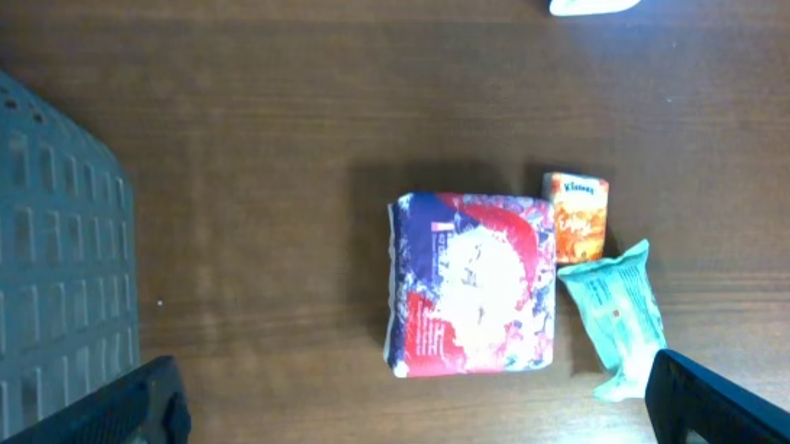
To be in line with the grey perforated basket @ [47, 304], the fingertips should slide 7.4 inches to the left.
To be level with the grey perforated basket @ [47, 304], the gripper must still advance 4.7 inches.
